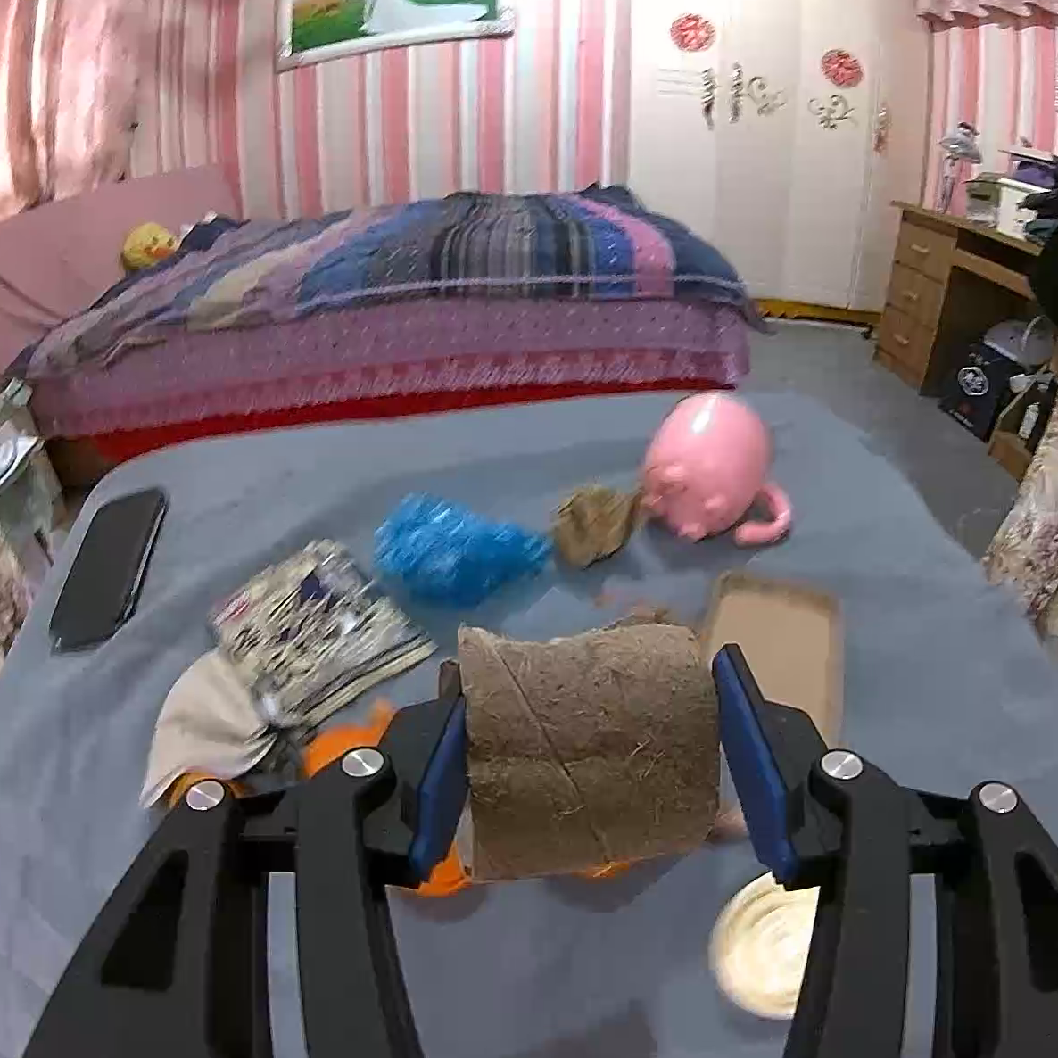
From the image, the width of the crumpled brown paper is estimated at 2in.
The real-world distance between the tan phone case located at (781, 662) and the printed booklet located at (313, 627) is approximately 10in.
The distance of the pink pig mug located at (710, 467) from the blue plastic wad located at (458, 551) is about 6in.
From the camera's viewpoint, the closer of the crumpled brown paper and the tan phone case is the tan phone case.
